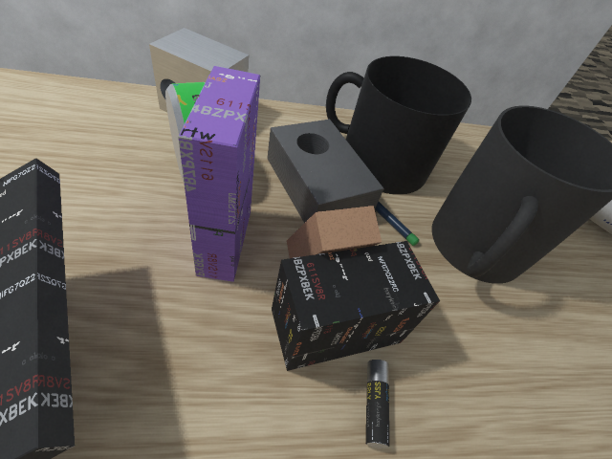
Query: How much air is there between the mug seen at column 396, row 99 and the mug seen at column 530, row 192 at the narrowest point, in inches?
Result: 1.2
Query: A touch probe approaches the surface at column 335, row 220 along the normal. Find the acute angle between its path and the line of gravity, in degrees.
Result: 25
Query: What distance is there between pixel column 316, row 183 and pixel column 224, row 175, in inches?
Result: 4.9
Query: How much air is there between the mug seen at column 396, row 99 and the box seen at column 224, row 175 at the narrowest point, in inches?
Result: 4.7
